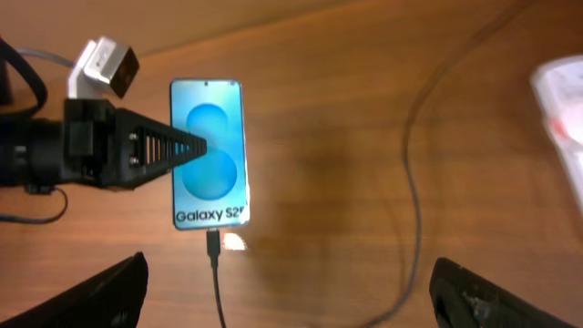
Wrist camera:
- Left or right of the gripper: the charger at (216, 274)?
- left
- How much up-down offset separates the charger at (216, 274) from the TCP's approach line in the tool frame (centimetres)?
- 23.5 centimeters down
